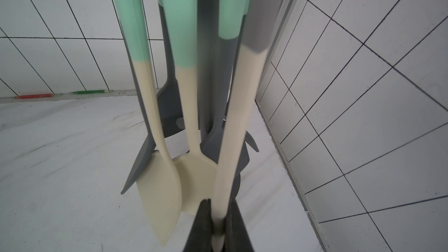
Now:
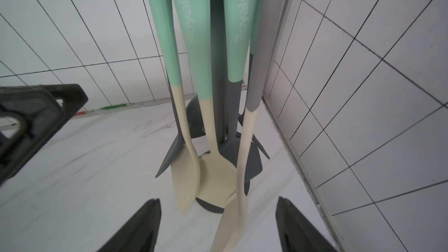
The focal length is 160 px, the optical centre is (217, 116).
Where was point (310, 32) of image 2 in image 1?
[314, 35]
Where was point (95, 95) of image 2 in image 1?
[66, 76]
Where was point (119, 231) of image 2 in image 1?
on the gripper
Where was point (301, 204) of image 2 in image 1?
[293, 211]
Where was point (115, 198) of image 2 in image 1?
[83, 200]
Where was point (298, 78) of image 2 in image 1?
[295, 81]
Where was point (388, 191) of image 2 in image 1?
[384, 201]
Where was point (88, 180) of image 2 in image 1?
[48, 177]
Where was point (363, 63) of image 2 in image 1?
[370, 70]
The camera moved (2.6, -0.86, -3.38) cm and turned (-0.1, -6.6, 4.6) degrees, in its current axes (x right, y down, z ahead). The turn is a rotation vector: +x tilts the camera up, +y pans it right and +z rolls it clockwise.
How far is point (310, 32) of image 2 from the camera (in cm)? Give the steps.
Same point in image 1: (314, 35)
Lens distortion: small, but non-square pixels can throw off triangulation
Depth by eye ≈ 34.4 cm
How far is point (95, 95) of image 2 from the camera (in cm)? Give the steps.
Same point in image 1: (66, 76)
Lens distortion: small
With the camera's turn undone = (66, 76) rotated by (0.1, 6.6, -4.6) degrees = (95, 90)
Parallax in y = 90 − 95 = -5 px, too small to triangulate
Depth by eye ≈ 48.6 cm
